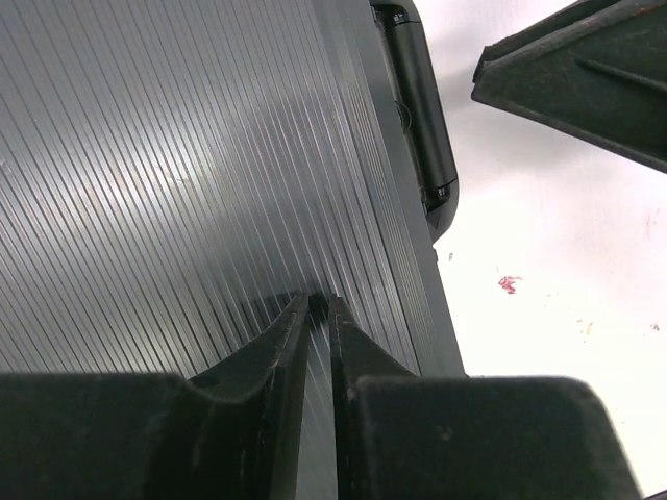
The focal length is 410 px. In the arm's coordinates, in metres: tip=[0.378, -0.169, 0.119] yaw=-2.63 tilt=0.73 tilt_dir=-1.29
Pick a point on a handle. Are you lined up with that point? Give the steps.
Handle: pixel (401, 21)
Where the gripper would land, going straight down: (316, 301)
Error right in the picture ≈ 0.056 m
Error up in the picture ≈ 0.127 m
Picture right, in the arm's axes = (cos(yaw), sin(yaw)) = (cos(-2.63), sin(-2.63)) = (-0.872, -0.490)
Picture up, in the arm's axes = (-sin(yaw), cos(yaw)) = (0.490, -0.872)
Move = error right × picture right + error up × picture up = 0.056 × (-0.872, -0.490) + 0.127 × (0.490, -0.872) = (0.013, -0.138) m
Goal = tip + move = (0.378, -0.169) + (0.013, -0.138) = (0.391, -0.307) m
Distance to move = √(0.013² + (-0.138)²) = 0.139 m
Lined up (within 0.02 m)? 0.139 ≥ 0.02, so no
